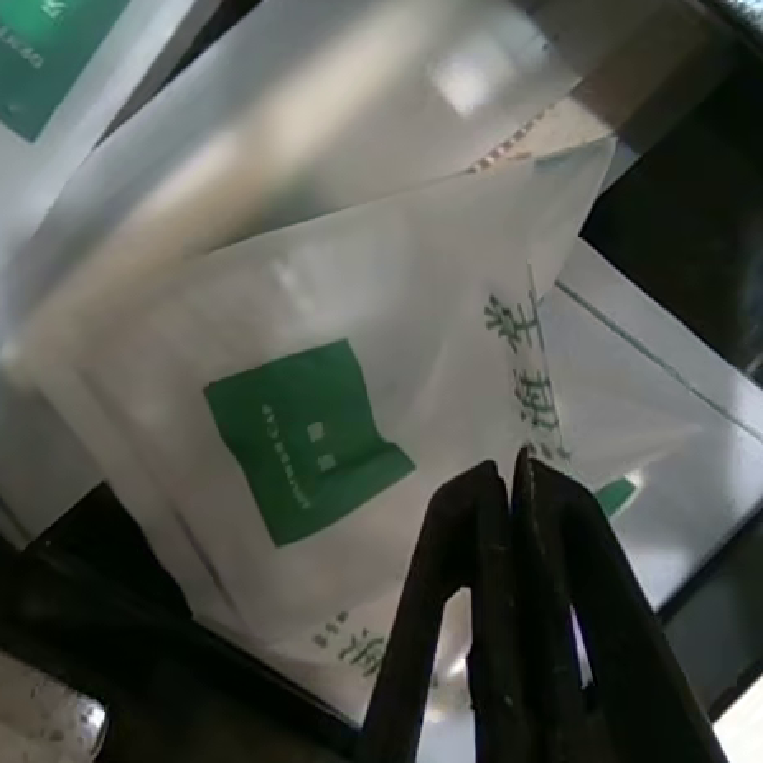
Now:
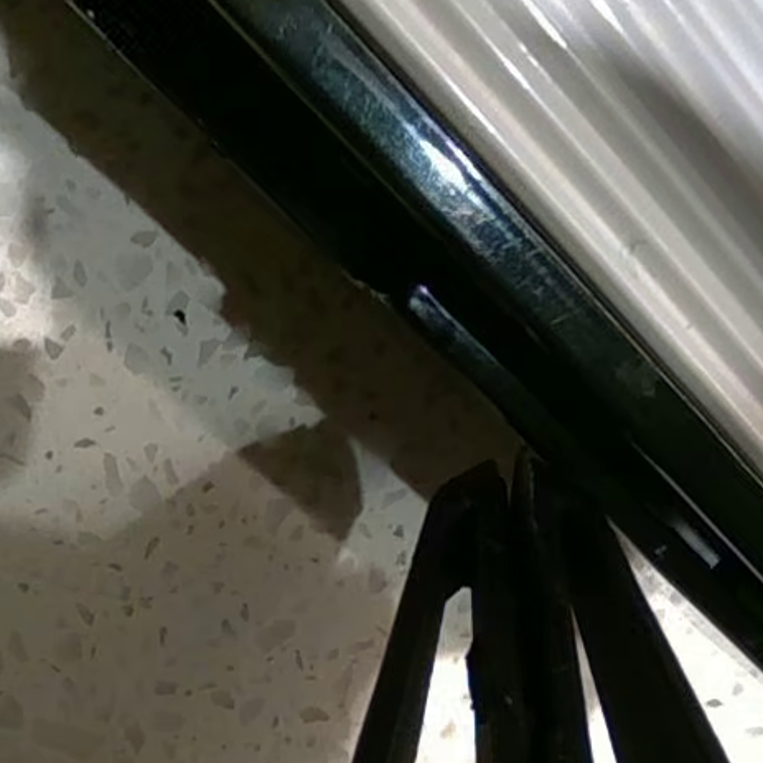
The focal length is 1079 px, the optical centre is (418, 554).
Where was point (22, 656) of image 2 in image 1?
hidden
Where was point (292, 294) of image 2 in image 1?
hidden
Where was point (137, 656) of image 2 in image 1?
hidden
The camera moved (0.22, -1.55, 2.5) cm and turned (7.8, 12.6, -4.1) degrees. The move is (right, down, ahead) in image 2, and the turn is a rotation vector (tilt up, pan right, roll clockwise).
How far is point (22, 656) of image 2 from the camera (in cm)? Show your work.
Match in image 1: hidden, so can't triangulate
Depth ≈ 17.7 cm
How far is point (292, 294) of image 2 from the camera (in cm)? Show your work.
Match in image 1: hidden, so can't triangulate
Depth ≈ 17.0 cm
